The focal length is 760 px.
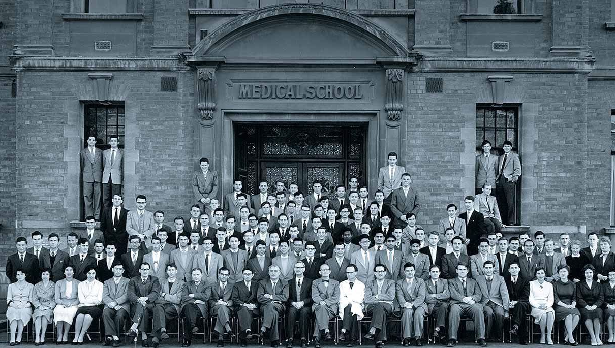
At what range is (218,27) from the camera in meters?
16.5

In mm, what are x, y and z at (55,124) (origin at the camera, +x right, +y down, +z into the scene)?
(-5479, -1081, 16578)

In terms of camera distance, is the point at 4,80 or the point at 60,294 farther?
the point at 4,80

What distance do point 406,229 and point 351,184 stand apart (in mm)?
1588

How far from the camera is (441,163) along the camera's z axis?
16.5m

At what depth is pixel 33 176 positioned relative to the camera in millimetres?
16523

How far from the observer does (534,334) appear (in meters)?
13.2

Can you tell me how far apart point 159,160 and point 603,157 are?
9874 mm

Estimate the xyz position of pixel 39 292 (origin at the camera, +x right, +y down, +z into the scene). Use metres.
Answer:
(-4.57, 2.03, 13.01)

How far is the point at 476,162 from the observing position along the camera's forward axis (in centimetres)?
1661

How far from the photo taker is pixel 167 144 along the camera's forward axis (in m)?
16.6

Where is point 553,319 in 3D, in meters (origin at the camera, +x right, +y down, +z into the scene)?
(4.09, 2.41, 12.68)

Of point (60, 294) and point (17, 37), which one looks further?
point (17, 37)

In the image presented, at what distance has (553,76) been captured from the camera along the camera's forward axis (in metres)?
16.5

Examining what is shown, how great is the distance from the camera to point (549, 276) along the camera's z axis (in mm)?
13452

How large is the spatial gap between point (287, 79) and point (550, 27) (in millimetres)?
5782

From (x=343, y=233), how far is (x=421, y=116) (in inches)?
151

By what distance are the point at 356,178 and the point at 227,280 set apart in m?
5.19

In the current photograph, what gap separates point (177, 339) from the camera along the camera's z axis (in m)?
13.1

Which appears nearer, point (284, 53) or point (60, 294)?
point (60, 294)

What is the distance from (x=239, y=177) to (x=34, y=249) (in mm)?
4883
